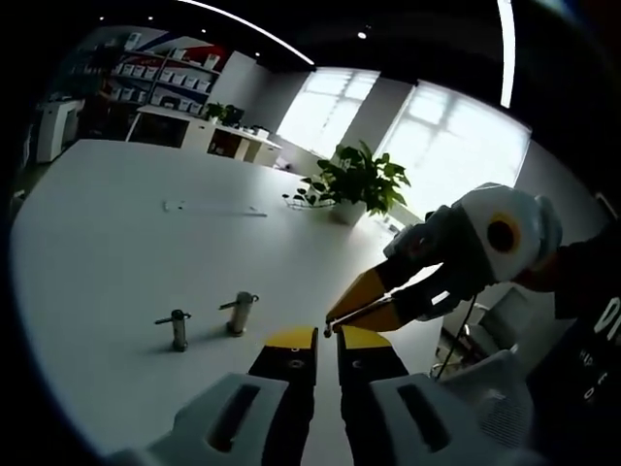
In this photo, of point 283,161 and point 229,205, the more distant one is point 283,161.
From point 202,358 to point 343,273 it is 39.2 centimetres.
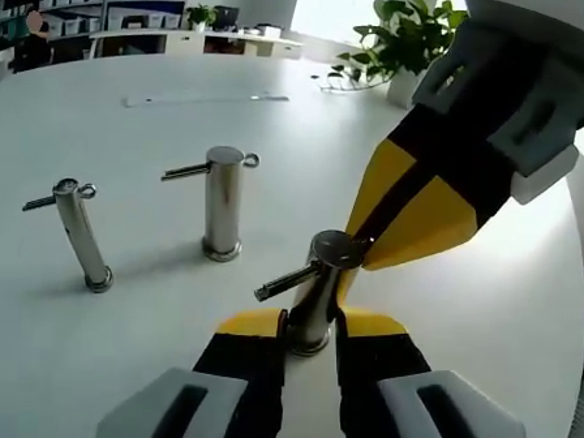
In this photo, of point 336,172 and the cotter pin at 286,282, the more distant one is point 336,172.
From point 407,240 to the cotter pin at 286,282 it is 4.5 centimetres.
